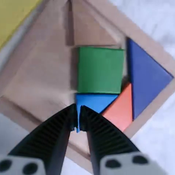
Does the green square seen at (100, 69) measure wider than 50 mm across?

no

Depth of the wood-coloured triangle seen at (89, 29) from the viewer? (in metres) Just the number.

0.128

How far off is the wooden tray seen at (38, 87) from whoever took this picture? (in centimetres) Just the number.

13.9

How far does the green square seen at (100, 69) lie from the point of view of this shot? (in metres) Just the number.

0.128

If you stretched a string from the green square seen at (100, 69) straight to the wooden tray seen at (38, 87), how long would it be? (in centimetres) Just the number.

5.4

